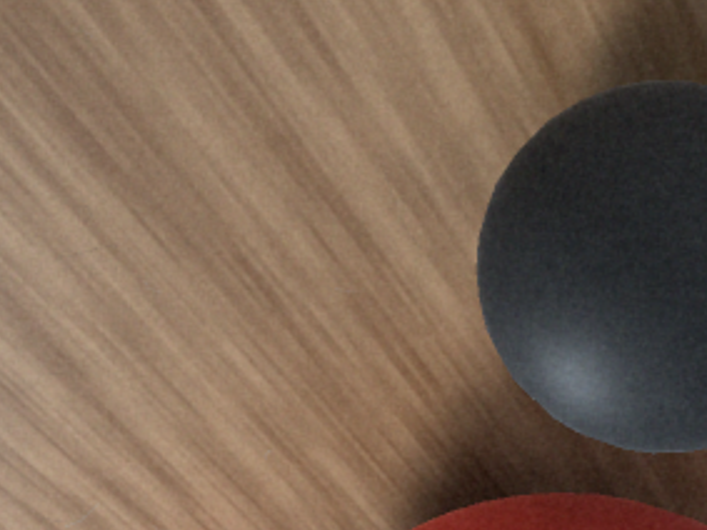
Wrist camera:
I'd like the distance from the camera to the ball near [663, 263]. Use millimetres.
162 millimetres.
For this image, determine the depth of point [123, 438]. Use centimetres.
25.7 centimetres.
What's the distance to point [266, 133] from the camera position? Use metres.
0.209 metres.
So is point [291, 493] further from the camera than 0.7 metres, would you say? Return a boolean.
False
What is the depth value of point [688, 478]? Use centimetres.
26.5 centimetres.
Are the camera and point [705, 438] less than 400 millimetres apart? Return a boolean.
True
